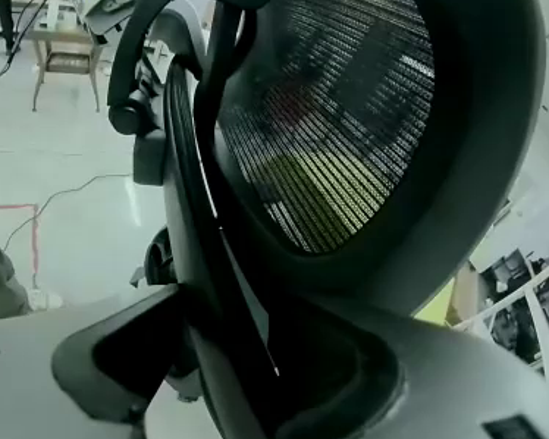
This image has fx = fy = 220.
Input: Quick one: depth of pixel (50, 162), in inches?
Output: ~36 in.
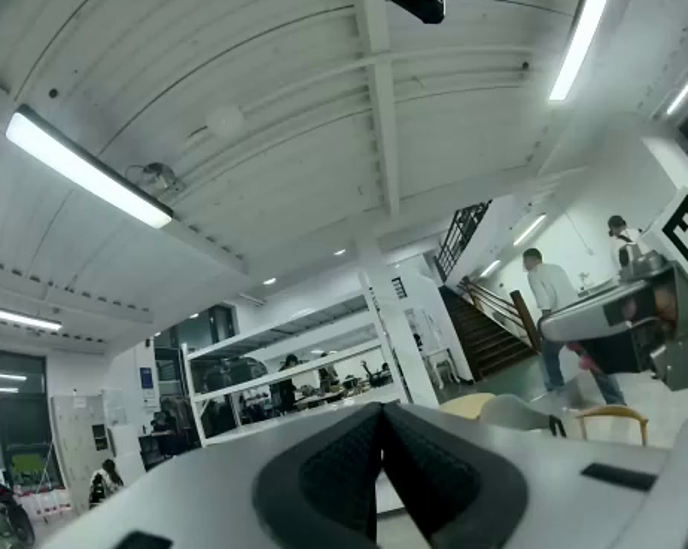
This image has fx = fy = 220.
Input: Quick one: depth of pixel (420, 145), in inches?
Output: ~74 in.
